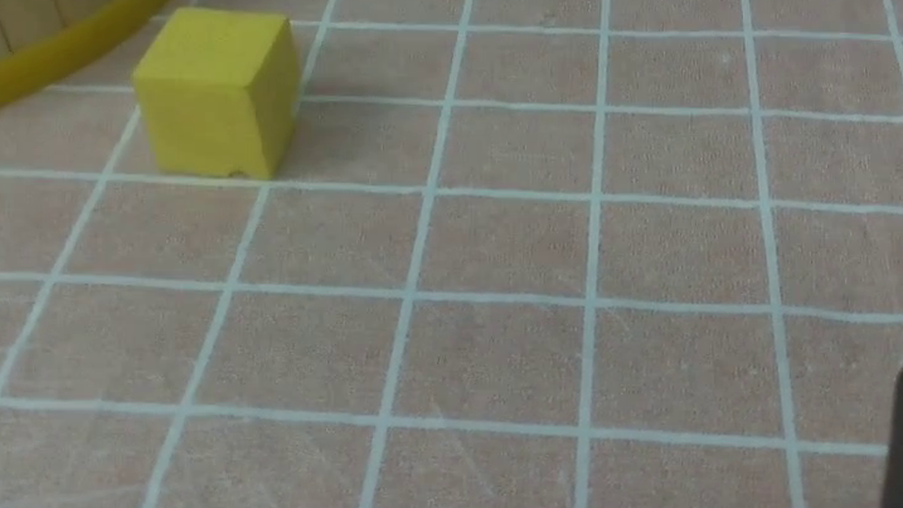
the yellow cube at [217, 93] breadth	4.8 centimeters
